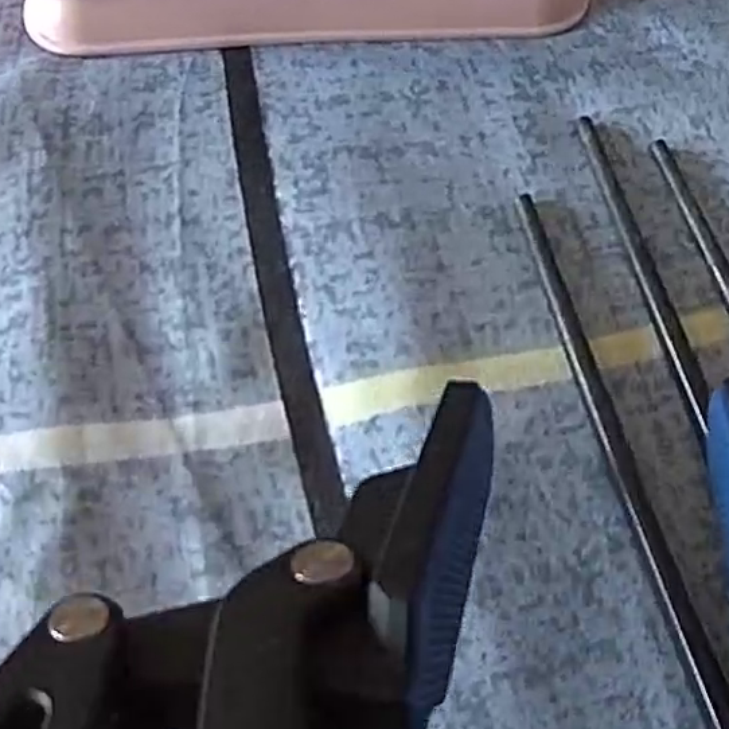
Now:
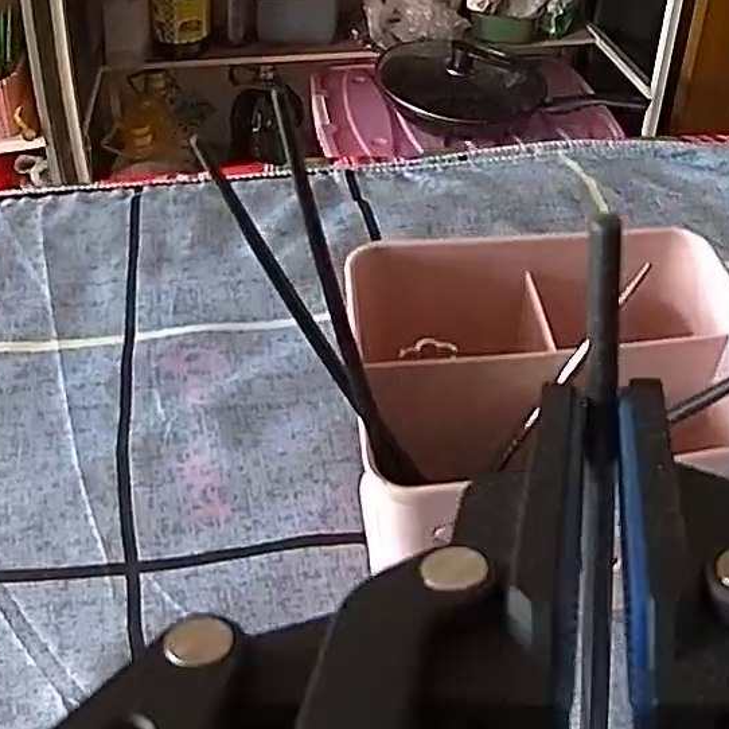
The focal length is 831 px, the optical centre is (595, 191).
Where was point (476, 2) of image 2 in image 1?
out of view
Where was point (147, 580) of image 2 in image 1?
out of view
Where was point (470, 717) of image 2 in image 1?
on the gripper
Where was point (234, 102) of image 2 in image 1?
out of view
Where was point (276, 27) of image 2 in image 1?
out of view
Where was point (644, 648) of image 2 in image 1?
on the gripper
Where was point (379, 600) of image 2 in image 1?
on the gripper
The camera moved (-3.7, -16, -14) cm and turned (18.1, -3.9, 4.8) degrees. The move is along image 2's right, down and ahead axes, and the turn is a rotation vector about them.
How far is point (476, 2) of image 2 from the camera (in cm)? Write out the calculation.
In image 1: out of view, so can't triangulate
Estimated depth ≈ 157.2 cm
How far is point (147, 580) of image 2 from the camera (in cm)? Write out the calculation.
In image 1: out of view, so can't triangulate
Estimated depth ≈ 30.0 cm
